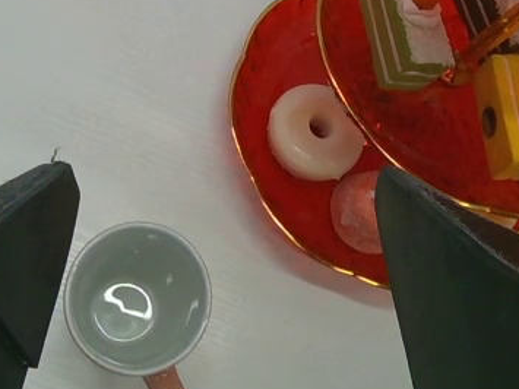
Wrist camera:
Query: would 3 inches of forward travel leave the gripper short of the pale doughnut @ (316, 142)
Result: Yes
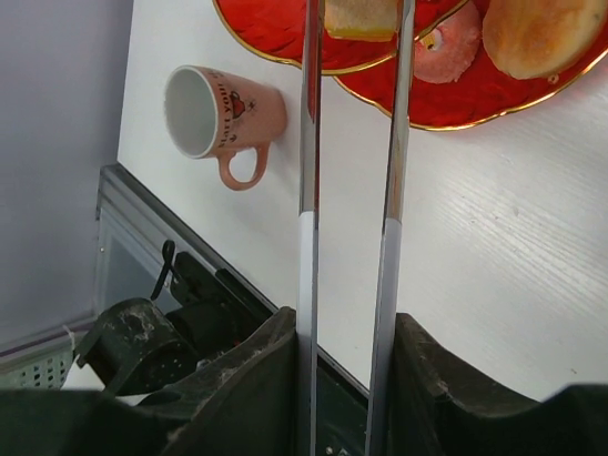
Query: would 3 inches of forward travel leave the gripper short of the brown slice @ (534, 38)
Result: Yes
